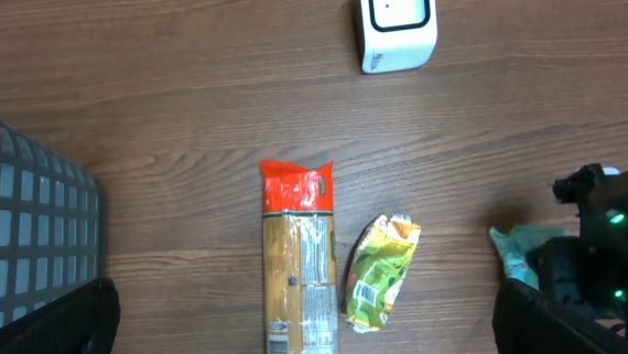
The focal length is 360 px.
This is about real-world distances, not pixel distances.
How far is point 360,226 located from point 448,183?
12.6 centimetres

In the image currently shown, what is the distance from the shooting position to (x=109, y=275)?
0.432 metres

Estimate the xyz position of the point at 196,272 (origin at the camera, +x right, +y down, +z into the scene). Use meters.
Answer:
(-0.144, 0.118, 0.435)

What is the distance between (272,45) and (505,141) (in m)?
0.336

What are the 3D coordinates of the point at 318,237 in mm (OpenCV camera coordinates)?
(5, 69, 413)

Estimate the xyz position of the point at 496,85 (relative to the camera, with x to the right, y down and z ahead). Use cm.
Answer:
(24.6, -12.4, 48.9)

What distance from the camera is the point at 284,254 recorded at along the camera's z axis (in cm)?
40.8

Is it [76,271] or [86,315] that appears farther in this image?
[76,271]

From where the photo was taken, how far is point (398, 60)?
1.520ft

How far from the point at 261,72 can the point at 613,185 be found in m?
0.392

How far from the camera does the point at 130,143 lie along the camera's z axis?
46.3cm

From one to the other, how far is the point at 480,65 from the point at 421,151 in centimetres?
15.1

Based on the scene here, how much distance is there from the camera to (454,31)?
19.76 inches

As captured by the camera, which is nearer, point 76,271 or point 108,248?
point 76,271

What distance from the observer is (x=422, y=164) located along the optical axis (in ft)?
1.530

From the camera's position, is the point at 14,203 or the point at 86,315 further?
the point at 14,203

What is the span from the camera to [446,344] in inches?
16.83

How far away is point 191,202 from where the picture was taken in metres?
0.451

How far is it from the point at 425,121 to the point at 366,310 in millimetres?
251

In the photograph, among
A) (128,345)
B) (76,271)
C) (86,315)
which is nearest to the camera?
(86,315)

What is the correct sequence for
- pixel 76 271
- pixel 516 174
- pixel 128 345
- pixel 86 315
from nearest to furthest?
pixel 86 315
pixel 76 271
pixel 128 345
pixel 516 174

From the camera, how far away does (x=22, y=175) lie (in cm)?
28.1

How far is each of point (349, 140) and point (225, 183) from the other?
170mm
